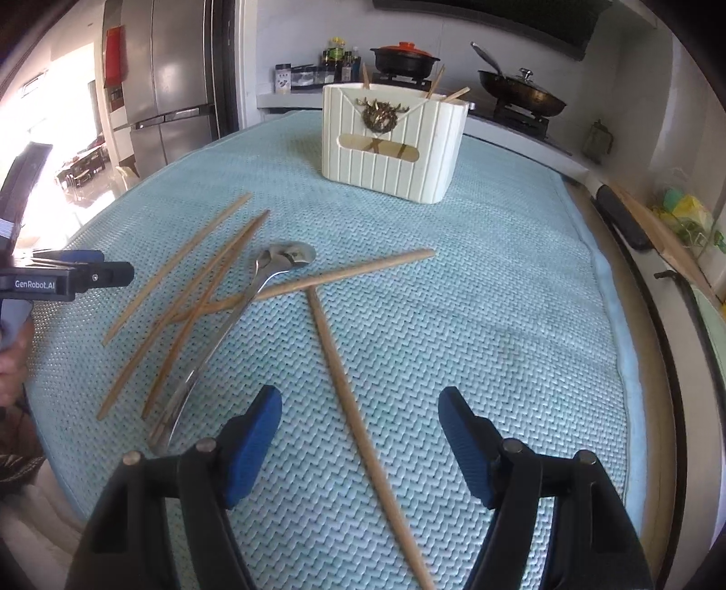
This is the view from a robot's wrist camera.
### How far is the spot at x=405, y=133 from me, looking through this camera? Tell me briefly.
About 246 mm from the camera.

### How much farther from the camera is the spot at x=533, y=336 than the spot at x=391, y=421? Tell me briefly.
The spot at x=533, y=336 is 43 mm farther back.

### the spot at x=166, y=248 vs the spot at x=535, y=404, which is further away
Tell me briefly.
It would be the spot at x=166, y=248.

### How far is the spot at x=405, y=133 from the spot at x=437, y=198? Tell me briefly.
Roughly 87 mm.

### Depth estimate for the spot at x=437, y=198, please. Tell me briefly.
The depth is 300 mm.

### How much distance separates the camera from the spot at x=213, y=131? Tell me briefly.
Looks like 771 mm.

